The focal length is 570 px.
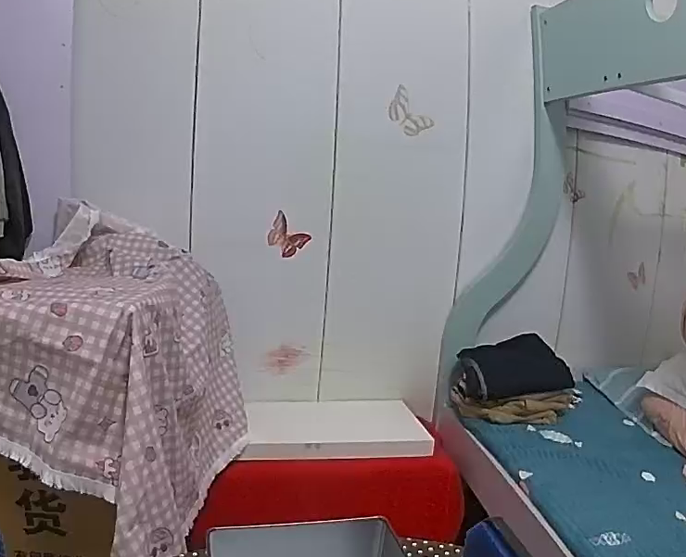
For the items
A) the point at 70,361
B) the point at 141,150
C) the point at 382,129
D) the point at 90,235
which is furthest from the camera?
the point at 382,129

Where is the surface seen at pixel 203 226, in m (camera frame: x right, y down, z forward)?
(-0.394, -0.153, 1.610)

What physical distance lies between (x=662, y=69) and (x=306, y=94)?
3.199 ft

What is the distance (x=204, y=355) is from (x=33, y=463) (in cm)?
50.7

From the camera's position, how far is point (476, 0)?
1.65 m

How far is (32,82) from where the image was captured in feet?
4.49

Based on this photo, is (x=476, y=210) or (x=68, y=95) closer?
(x=68, y=95)

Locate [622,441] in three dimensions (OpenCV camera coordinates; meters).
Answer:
(0.812, 0.422, 1.448)

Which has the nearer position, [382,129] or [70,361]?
[70,361]

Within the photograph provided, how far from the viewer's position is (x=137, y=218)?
1.56m

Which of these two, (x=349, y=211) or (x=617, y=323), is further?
(x=617, y=323)

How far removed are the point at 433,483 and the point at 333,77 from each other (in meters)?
1.17

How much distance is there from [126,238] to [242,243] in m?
0.35

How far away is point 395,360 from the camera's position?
177.9 cm

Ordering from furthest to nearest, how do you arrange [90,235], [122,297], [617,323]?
[617,323] > [90,235] > [122,297]

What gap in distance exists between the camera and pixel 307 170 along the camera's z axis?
164.3 centimetres

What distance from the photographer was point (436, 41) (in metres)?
1.65

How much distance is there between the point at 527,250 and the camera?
1772mm

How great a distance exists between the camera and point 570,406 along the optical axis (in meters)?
1.67

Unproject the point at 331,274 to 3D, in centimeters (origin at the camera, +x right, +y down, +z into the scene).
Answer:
(-3.4, -1.1, 170.2)

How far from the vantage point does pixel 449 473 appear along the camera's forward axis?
4.809ft

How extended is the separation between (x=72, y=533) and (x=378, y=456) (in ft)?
2.67

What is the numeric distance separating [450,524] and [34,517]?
43.44 inches
